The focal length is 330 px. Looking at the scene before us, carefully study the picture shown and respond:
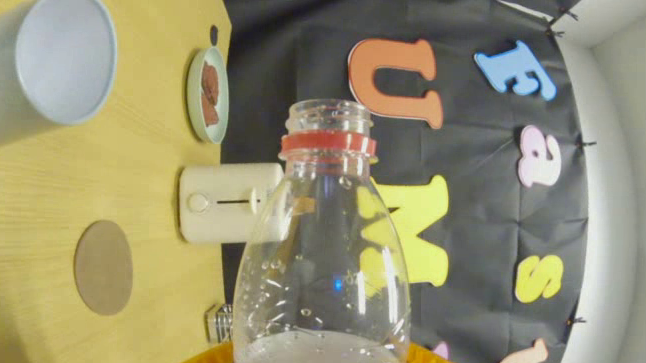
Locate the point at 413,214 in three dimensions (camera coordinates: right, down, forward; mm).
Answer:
(258, 104, 906)

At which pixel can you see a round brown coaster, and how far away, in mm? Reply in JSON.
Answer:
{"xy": [103, 267], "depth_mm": 246}

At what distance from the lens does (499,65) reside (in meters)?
1.032

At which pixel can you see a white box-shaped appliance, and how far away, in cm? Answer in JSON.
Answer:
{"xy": [224, 202], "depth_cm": 46.1}

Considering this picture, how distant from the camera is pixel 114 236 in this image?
276 millimetres

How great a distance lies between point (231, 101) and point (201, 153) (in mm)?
265

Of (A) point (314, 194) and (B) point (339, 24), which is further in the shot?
(B) point (339, 24)

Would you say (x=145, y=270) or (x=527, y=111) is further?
(x=527, y=111)

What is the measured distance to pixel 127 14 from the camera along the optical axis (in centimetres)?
27.3

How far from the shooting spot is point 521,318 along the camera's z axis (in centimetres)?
97.8

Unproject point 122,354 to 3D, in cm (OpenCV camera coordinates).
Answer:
(-20.0, 19.0, 23.5)

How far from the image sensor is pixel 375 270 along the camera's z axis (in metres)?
0.092

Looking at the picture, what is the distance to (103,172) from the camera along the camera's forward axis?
0.265 m

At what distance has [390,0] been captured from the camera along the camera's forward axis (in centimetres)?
95.1

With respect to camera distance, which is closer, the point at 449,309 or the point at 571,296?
the point at 449,309

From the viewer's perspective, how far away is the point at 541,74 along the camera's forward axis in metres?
1.076

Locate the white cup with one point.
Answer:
(19, 75)

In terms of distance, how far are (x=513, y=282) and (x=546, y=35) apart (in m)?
1.283

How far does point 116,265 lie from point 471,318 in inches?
41.46

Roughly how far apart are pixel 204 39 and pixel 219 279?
61.4cm

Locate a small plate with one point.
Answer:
(207,95)

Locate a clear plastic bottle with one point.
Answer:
[319,270]
